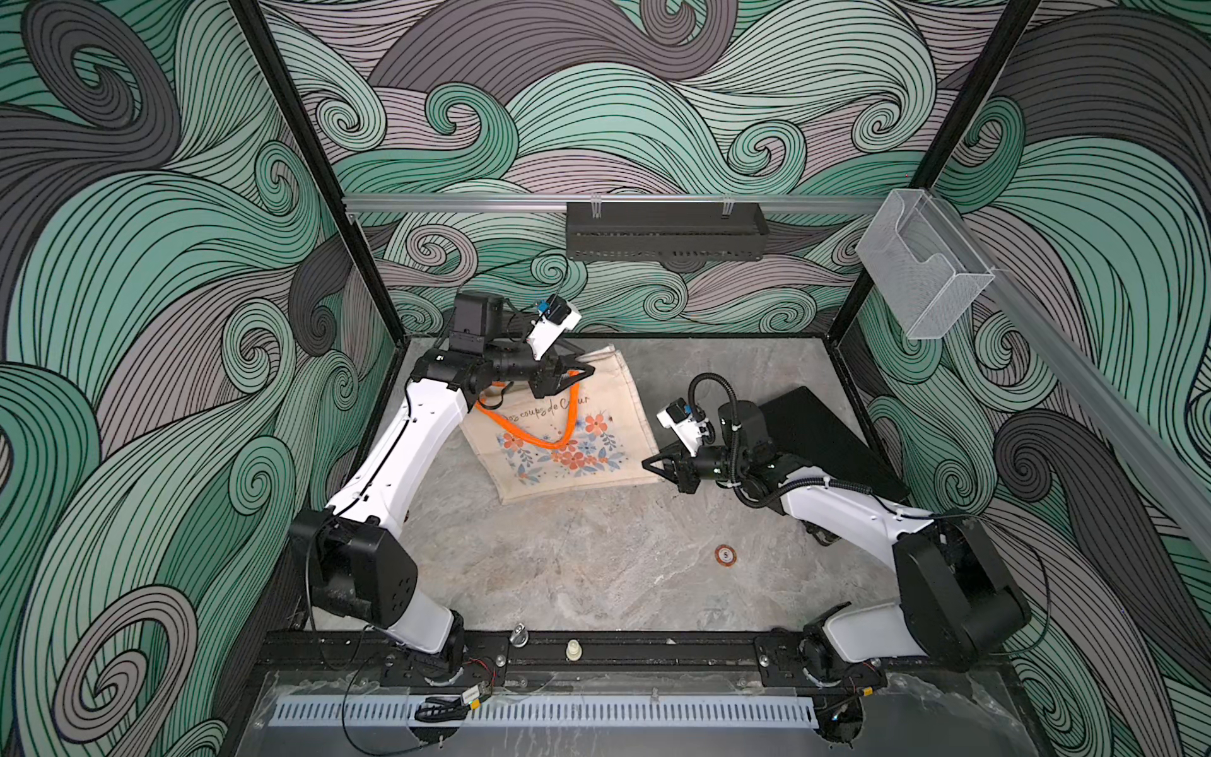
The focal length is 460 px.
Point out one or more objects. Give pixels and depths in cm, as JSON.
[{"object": "white slotted cable duct", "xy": [469, 711], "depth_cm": 70.8}, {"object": "cream round knob", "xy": [574, 651], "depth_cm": 72.6}, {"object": "clear round knob", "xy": [520, 638], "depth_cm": 75.1}]
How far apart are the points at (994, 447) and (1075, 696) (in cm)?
36.0
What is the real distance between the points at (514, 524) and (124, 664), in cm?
54.1
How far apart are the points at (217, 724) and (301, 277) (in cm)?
73.0
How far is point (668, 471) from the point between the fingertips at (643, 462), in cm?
5.0
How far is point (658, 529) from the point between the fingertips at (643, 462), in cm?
16.7
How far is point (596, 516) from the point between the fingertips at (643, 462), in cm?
17.8
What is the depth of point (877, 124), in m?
0.86
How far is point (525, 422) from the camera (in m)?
0.83
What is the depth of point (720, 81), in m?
0.81
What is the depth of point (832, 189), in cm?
97.0
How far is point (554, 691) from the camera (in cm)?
72.3
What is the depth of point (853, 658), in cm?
60.8
